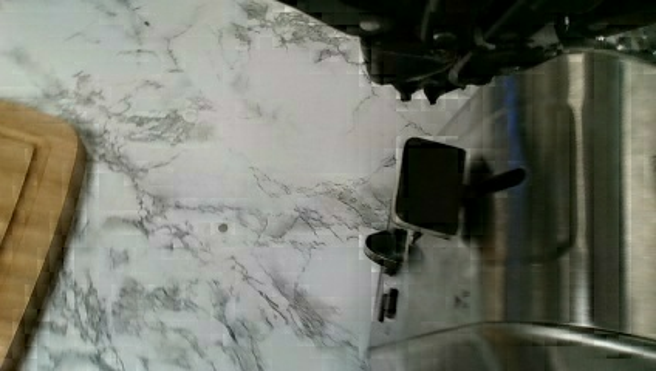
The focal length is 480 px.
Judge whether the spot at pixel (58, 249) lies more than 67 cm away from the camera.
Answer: No.
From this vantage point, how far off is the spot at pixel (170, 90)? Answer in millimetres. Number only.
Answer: 349
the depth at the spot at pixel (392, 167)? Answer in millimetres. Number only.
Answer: 359
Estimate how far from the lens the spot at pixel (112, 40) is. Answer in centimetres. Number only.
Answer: 35.5
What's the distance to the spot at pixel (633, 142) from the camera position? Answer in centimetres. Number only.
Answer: 17.1
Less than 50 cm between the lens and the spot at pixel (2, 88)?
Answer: Yes.
